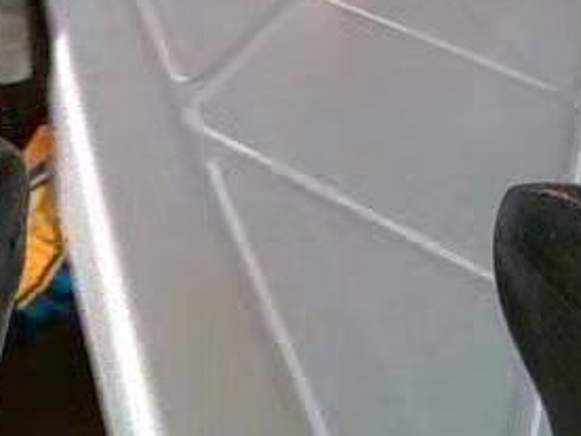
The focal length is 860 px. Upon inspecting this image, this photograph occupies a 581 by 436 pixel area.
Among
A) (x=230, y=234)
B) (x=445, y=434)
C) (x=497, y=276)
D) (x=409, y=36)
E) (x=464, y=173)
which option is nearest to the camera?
(x=497, y=276)

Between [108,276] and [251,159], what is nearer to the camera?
[108,276]

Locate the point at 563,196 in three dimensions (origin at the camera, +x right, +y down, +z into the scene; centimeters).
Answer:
(3.0, -0.3, 9.8)

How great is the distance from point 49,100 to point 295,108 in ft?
0.26

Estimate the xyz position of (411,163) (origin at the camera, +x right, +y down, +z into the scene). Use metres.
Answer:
(0.033, -0.016, 0.242)

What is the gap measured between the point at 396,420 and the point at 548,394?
79 millimetres

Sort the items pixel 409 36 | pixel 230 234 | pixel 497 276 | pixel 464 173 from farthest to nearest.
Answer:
pixel 409 36 > pixel 464 173 > pixel 230 234 > pixel 497 276

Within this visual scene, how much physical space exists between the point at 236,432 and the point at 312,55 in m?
0.15

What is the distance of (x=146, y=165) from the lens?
220 mm

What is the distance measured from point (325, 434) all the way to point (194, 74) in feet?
0.43

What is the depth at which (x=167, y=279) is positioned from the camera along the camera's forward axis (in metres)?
0.19

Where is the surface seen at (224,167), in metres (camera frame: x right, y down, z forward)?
(-0.018, -0.014, 0.226)

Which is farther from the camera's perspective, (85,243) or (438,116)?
(438,116)

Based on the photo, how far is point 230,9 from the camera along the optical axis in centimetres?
29.9

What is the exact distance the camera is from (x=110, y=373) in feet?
0.60

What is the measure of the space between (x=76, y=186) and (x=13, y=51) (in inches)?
2.58

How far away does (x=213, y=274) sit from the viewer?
19.3 cm

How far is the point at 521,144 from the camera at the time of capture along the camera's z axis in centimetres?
26.1

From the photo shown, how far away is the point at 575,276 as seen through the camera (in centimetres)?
8.7

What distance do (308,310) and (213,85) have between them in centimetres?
9.4

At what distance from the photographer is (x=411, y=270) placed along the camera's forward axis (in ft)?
0.68

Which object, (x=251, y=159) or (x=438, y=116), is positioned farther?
(x=438, y=116)

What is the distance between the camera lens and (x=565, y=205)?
95mm
